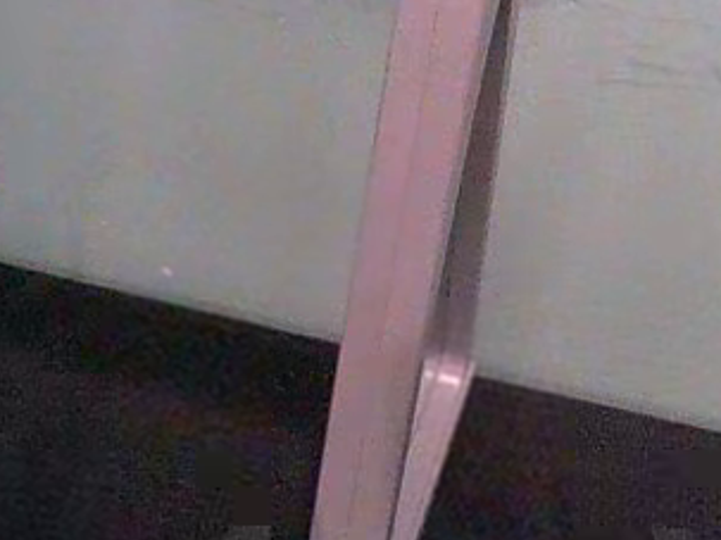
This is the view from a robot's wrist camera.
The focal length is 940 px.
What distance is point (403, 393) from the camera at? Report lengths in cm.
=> 24.1
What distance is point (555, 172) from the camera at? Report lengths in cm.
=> 37.1
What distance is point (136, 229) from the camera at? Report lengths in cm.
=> 44.3
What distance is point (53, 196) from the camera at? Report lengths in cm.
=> 44.7
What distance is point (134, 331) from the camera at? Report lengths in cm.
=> 42.6
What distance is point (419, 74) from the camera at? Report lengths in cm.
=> 22.1
